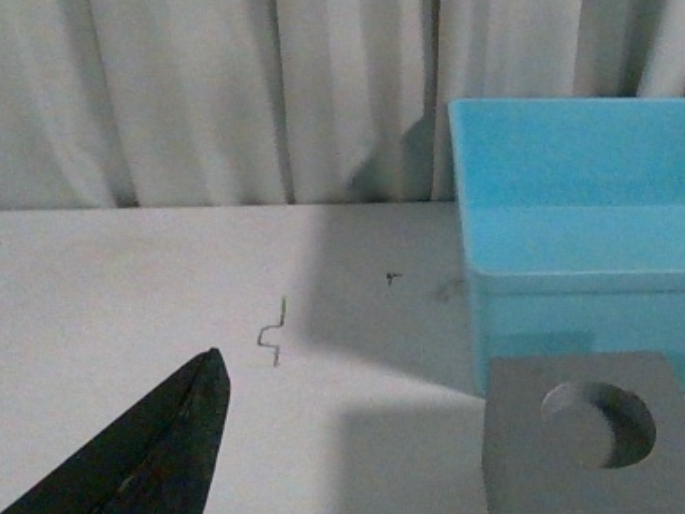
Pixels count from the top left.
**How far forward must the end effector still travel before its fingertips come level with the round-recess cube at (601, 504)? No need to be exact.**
4 inches more.

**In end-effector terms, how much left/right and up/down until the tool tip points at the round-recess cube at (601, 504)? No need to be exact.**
Slide 2 inches right and 7 inches down.

